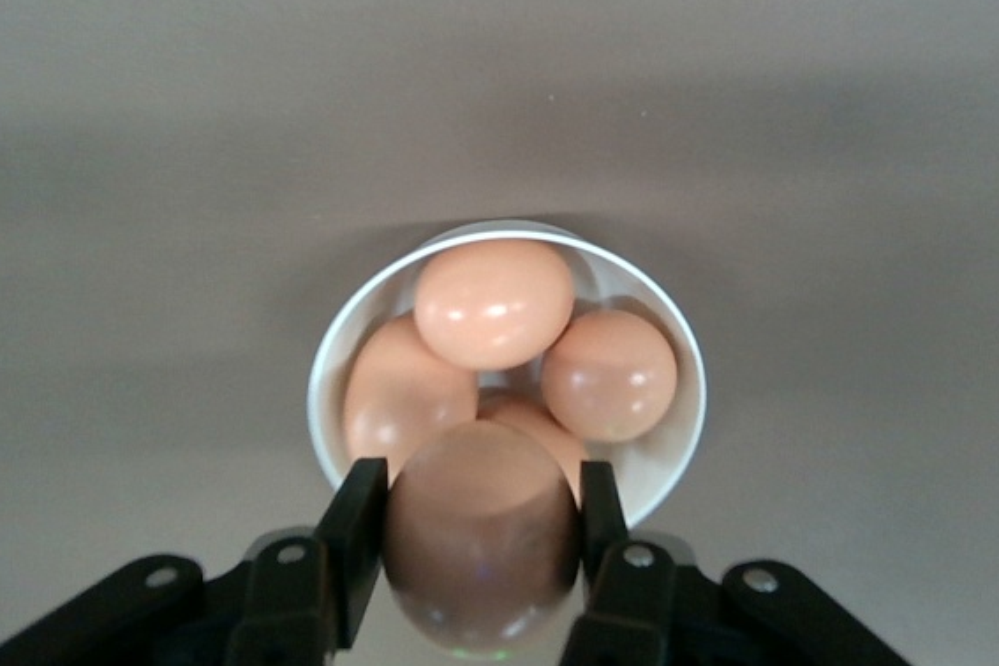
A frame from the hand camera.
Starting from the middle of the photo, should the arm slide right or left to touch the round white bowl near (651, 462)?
right
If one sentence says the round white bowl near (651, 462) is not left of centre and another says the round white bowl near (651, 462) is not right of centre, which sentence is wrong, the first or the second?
the second
